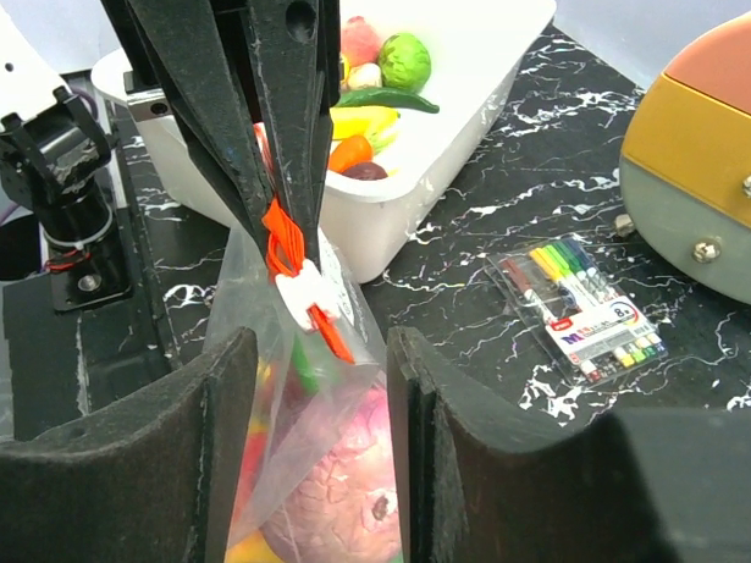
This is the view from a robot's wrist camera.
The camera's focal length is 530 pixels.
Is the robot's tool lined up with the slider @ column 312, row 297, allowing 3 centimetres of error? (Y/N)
Y
